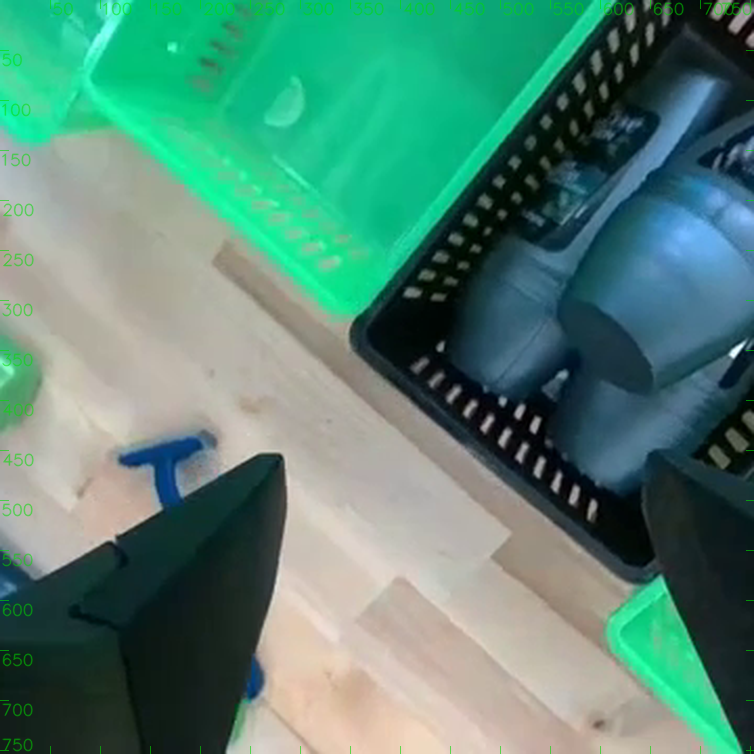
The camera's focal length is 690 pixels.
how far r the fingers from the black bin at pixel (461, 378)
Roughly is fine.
Roughly 10 cm
